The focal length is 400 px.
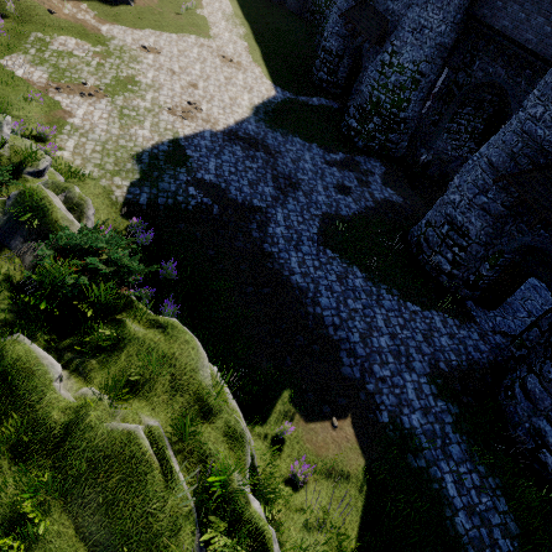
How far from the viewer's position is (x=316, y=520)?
8666 millimetres

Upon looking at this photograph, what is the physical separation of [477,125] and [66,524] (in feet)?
87.3

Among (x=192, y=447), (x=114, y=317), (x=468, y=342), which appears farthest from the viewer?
(x=468, y=342)

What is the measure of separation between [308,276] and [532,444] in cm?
910

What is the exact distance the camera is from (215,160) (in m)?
18.2

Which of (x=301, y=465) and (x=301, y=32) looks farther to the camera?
(x=301, y=32)

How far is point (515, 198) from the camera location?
1444cm

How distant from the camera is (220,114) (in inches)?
847

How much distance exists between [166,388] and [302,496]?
14.3 feet

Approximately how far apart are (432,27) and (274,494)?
75.0 ft

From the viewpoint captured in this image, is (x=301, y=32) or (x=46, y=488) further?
(x=301, y=32)

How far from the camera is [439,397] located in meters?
12.9

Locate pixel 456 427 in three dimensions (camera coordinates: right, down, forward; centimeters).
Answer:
(570, 476, 1236)

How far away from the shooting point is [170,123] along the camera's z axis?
63.3 ft

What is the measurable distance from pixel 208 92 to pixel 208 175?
849 centimetres

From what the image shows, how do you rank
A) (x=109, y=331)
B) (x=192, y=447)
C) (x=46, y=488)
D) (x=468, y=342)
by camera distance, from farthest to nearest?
(x=468, y=342) > (x=109, y=331) > (x=192, y=447) > (x=46, y=488)

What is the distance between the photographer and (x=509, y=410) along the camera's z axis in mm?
13152

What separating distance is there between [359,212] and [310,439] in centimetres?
1188

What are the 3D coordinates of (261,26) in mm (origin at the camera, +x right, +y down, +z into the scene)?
(-1242, -22991, 35699)

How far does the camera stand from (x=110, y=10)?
26.7 meters

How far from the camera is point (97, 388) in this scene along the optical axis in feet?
26.2

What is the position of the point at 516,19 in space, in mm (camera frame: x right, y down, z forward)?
(11458, -12219, 17722)

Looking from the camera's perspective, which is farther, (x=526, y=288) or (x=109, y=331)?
(x=526, y=288)
